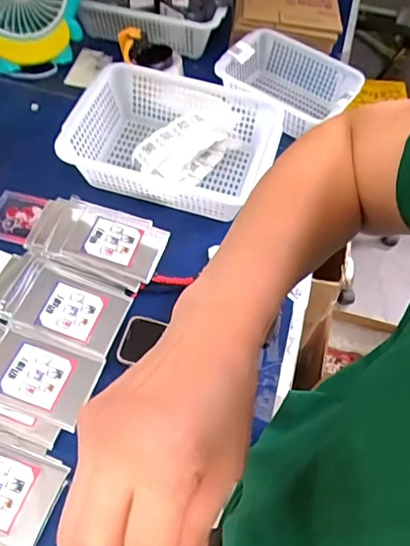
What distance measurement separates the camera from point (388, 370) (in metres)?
0.235

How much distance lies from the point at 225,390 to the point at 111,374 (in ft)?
1.740

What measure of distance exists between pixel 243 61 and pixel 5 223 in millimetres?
599

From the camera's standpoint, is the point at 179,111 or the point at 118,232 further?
the point at 179,111

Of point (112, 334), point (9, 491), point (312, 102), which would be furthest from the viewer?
point (312, 102)

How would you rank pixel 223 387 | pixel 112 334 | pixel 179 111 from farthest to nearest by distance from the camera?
pixel 179 111, pixel 112 334, pixel 223 387

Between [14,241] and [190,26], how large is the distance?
1.920 feet

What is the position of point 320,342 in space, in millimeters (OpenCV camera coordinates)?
(333, 201, 1373)

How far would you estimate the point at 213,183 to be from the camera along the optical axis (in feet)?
3.031

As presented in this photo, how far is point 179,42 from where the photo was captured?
3.592 feet

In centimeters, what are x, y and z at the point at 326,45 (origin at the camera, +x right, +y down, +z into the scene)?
(27.7, -51.7, 109.6)

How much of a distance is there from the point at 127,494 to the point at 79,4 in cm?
113.0

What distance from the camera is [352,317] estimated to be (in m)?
1.392

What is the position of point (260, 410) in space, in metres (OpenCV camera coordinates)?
(0.081, 0.199, 0.694)

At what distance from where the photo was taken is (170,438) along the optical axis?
7.33 inches

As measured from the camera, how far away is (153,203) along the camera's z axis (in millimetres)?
883

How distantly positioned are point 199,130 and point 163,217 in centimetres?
19.1

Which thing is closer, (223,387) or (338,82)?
(223,387)

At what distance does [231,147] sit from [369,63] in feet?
5.625

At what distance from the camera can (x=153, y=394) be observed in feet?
0.674

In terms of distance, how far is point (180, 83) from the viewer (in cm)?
93.3

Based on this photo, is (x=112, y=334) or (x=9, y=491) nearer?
(x=9, y=491)

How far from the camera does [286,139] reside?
1028 mm
